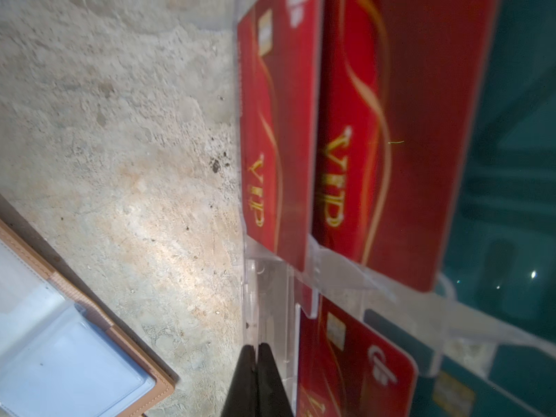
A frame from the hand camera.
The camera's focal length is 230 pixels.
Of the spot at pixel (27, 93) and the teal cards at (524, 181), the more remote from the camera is the spot at pixel (27, 93).
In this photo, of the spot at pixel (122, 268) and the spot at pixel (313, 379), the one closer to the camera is the spot at pixel (313, 379).
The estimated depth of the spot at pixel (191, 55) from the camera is 107 mm.
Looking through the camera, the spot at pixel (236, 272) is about 131 mm away.
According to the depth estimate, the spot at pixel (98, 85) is 106 mm from the camera.
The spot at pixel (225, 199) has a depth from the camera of 122 mm.
